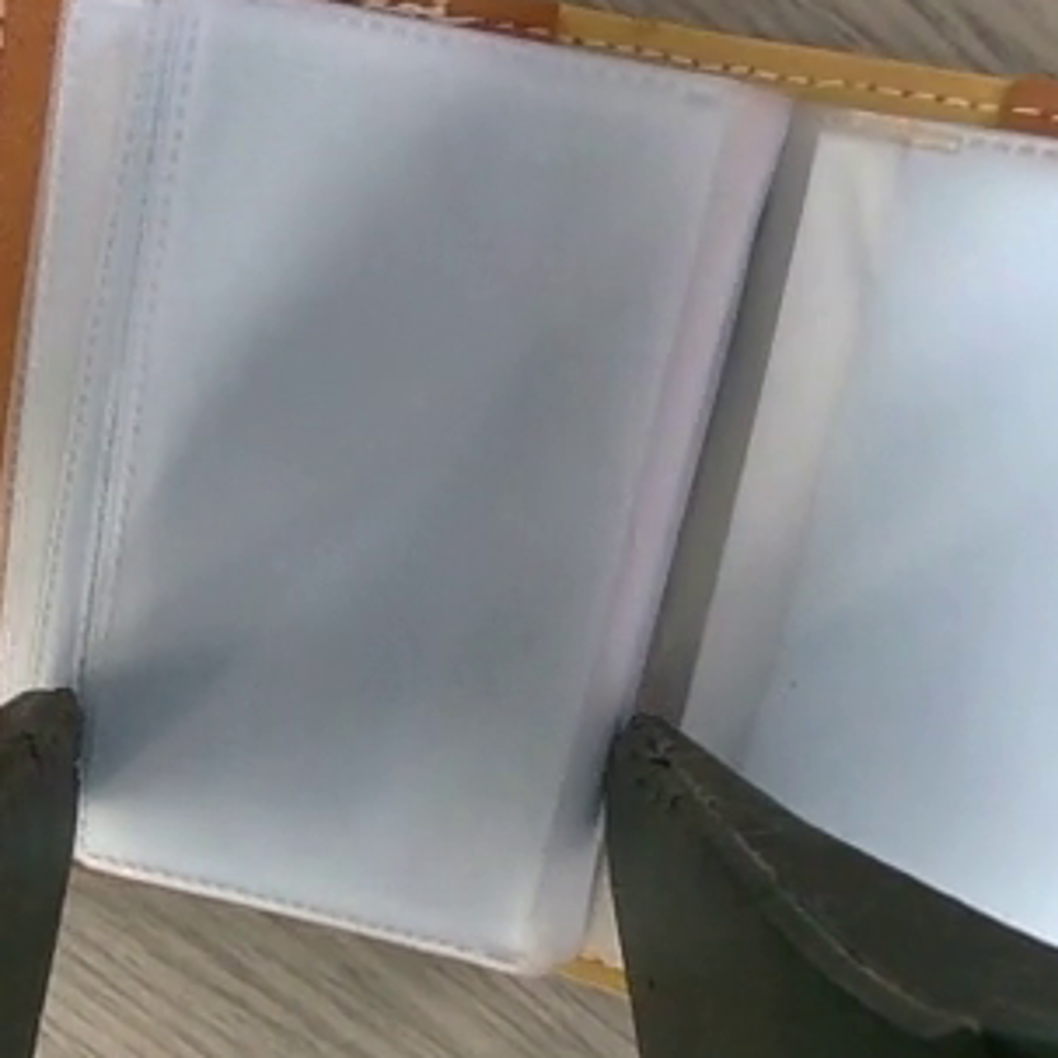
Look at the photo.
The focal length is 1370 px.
Judging by the image, how wide do you think the card holder located at 406,295 is?
Measured across, the card holder located at 406,295 comes to 6.9 centimeters.

Camera distance of the card holder located at 406,295?
Seen from the camera, the card holder located at 406,295 lies at a depth of 13.3 centimeters.

